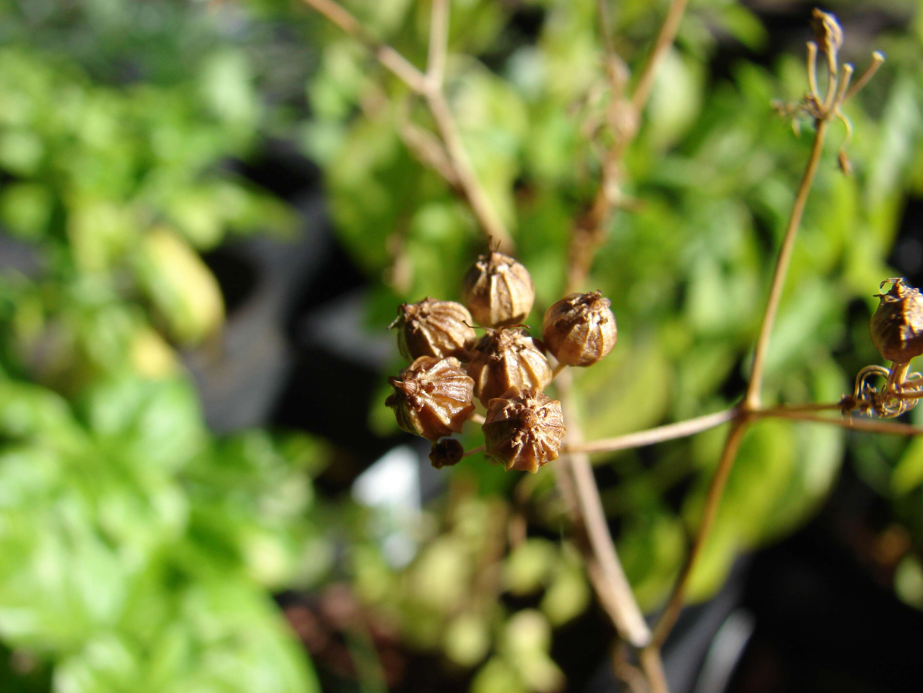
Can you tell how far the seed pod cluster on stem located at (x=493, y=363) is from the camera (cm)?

5.4 centimeters

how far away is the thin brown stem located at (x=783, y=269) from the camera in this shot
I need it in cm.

5.7 centimeters

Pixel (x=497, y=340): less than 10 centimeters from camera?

Yes

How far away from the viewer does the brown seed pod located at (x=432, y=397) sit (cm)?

5.2 centimeters

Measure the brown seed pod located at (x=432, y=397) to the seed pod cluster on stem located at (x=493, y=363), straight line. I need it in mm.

4 millimeters

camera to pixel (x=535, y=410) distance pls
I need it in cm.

5.1 centimeters

